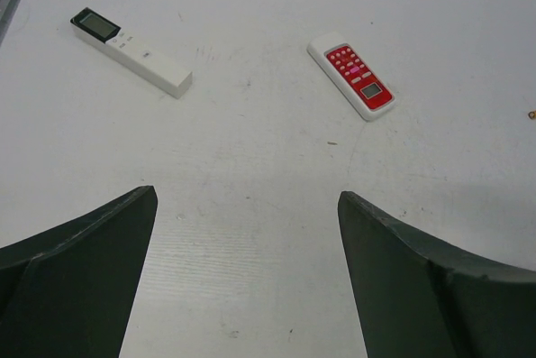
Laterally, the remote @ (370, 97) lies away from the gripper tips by 0.142m to the right.
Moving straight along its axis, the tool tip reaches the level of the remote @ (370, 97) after 0.255m.
